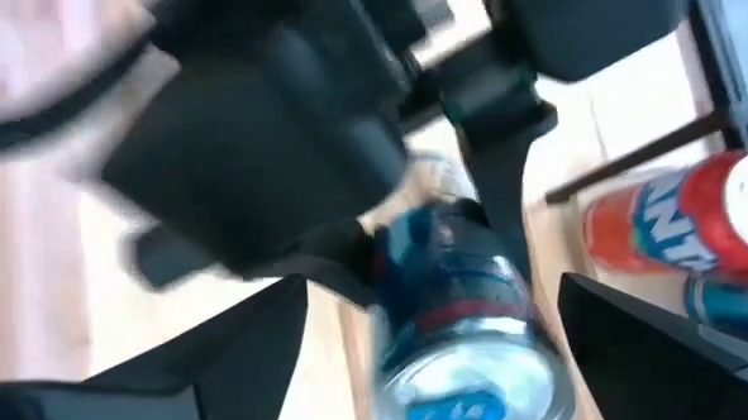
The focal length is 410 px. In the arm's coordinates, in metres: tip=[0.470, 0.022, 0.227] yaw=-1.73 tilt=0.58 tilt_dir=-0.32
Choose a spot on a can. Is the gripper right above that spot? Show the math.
Can: at (462, 342)
Spot straight below the gripper: (440, 294)
Gap right in the picture ≈ 0.003 m
Gap up in the picture ≈ -0.012 m
Picture right, in the arm's axes = (cos(yaw), sin(yaw)) = (cos(-1.73), sin(-1.73)) = (-0.159, -0.987)
Picture up, in the arm's axes = (-sin(yaw), cos(yaw)) = (0.987, -0.159)
Move = gap right * picture right + gap up * picture up = 0.003 * (-0.159, -0.987) + (-0.012) * (0.987, -0.159) = (-0.012, -0.001) m
New position = tip + move = (0.470, 0.022) + (-0.012, -0.001) = (0.458, 0.021) m
Length of the move = sqrt((-0.012)^2 + (-0.001)^2) = 0.012 m
Lined up (within 0.02 m)? 0.012 < 0.02, so yes
